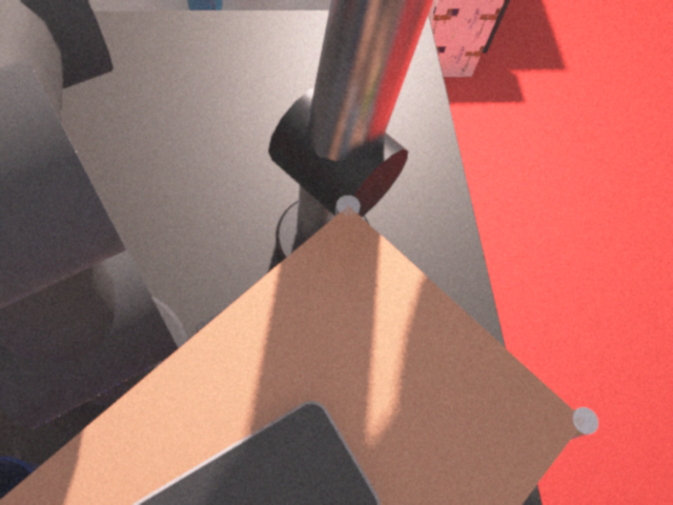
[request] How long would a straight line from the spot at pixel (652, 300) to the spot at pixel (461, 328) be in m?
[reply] About 1.577 m
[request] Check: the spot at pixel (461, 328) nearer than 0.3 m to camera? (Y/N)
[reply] N
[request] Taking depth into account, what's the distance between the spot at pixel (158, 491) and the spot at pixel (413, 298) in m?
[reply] About 0.188 m
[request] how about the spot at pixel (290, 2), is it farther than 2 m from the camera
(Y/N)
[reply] N
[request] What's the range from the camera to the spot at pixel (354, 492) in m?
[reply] About 0.321 m
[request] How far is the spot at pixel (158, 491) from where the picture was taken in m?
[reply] About 0.312 m
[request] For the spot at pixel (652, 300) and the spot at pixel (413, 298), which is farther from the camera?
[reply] The spot at pixel (652, 300)
